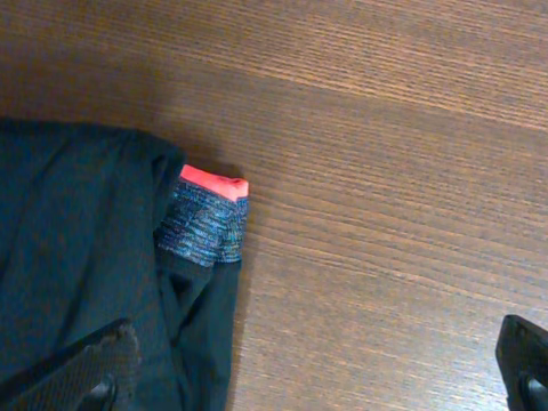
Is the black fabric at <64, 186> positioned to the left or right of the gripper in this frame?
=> left
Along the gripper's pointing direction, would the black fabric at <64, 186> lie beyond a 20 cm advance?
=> nope
